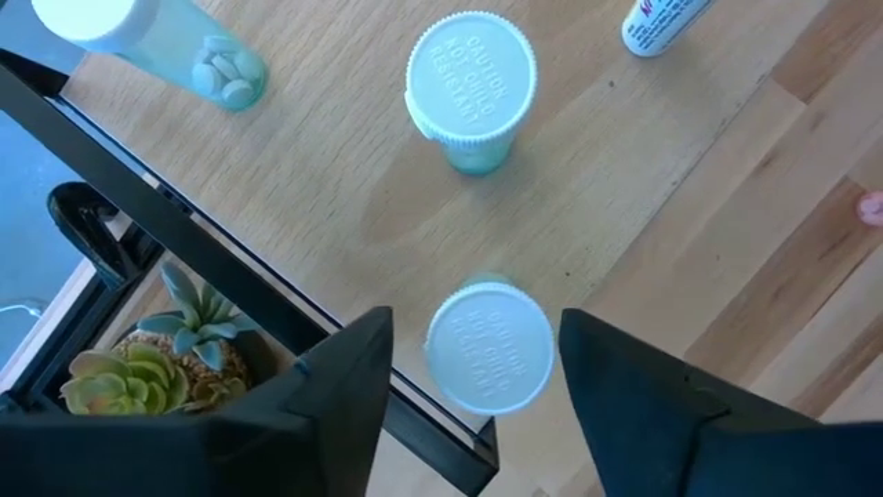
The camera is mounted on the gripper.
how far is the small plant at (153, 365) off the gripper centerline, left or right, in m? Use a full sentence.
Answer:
Measured sideways from the fingers, the position of the small plant at (153, 365) is 0.168 m to the left.
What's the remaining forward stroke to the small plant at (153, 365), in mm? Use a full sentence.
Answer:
Counting only the direction the gripper points, the small plant at (153, 365) is ahead of the jaw tips by 107 mm.
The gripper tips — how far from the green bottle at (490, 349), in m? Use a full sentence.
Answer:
The Euclidean distance from the gripper fingertips to the green bottle at (490, 349) is 0.019 m.
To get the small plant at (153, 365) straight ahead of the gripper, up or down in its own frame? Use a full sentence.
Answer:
To aim directly at the small plant at (153, 365), the end effector must shift, in its own frame, down.
